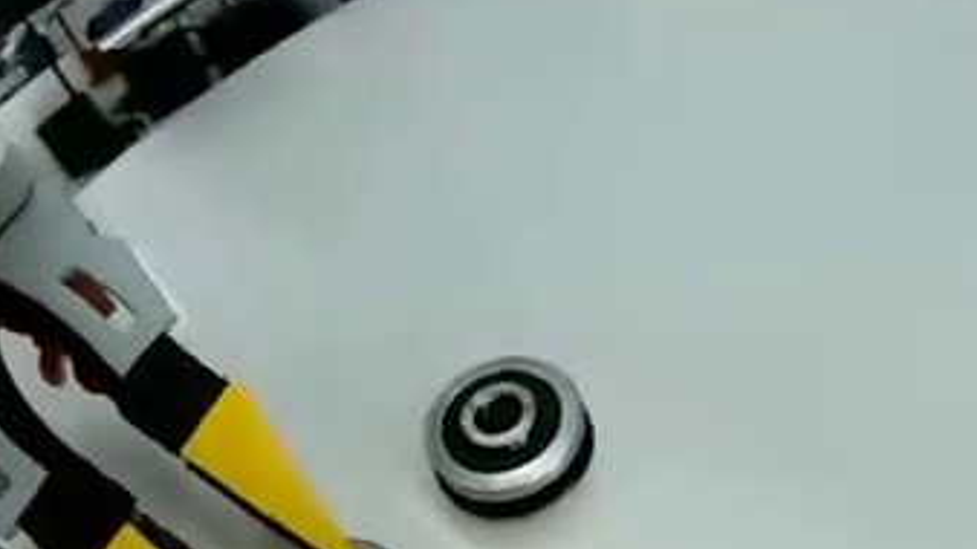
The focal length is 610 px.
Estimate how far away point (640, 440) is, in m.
0.156
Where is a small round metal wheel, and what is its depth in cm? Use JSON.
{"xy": [507, 429], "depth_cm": 15.3}
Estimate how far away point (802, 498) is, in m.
0.126
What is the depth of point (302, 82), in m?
0.464
